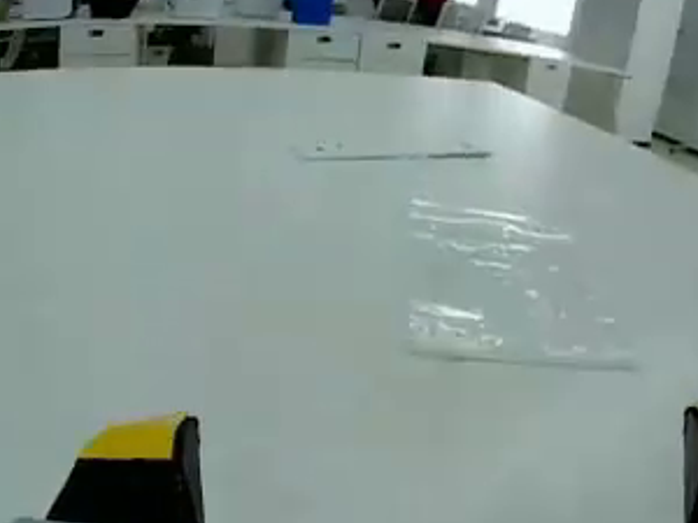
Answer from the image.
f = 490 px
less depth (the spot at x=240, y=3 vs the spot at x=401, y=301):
The spot at x=401, y=301.
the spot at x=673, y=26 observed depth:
11.2 ft.
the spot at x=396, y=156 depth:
2.1 ft.
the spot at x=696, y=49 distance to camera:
12.1 ft.
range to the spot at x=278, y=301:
1.2 ft.
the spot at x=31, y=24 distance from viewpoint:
5.9 ft.
